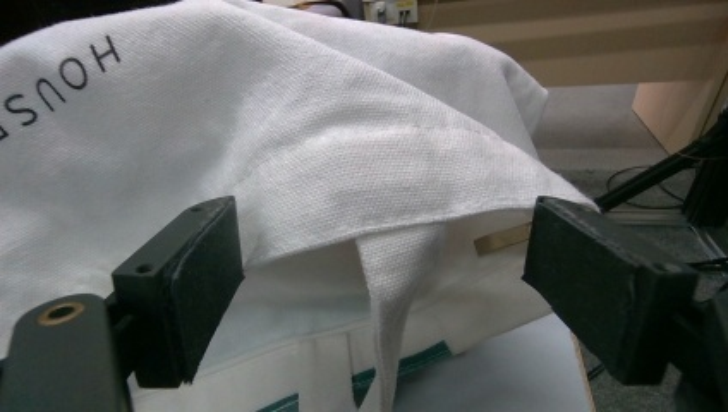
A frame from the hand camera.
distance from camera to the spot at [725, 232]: 1122mm
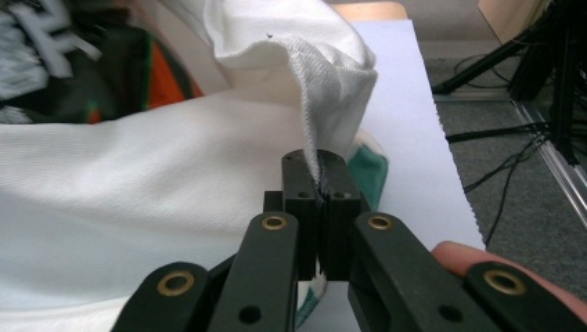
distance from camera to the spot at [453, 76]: 1282mm
